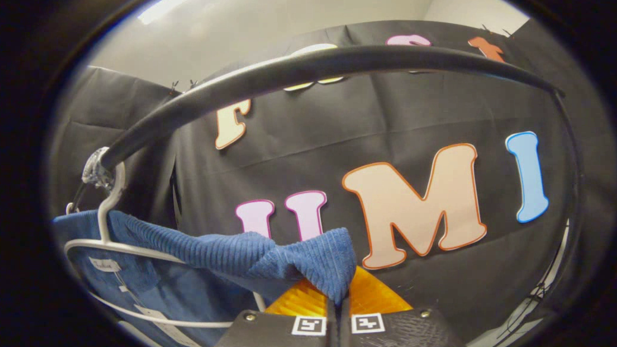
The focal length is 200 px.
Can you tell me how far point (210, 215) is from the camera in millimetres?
613

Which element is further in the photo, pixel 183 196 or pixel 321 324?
pixel 183 196

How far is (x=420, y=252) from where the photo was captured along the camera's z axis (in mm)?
365

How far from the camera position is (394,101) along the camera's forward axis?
437mm

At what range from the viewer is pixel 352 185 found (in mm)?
432

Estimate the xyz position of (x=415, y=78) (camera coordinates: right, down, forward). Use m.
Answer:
(0.296, -0.323, 0.423)

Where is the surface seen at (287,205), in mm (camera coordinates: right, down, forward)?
(-57, 97, 510)

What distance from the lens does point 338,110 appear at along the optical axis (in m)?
0.49

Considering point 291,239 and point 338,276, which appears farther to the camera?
point 291,239

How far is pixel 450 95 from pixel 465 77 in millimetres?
123

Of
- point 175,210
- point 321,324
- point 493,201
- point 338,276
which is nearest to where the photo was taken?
point 321,324

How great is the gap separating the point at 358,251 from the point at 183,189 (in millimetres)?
718

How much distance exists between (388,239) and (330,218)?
15.8 cm

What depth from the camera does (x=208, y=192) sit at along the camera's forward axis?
632 millimetres

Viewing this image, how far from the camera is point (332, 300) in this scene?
3.41 inches

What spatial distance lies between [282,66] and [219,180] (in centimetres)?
63.7

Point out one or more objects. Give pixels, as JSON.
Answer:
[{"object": "shirt", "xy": [286, 259]}]

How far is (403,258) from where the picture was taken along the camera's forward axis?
1.243ft
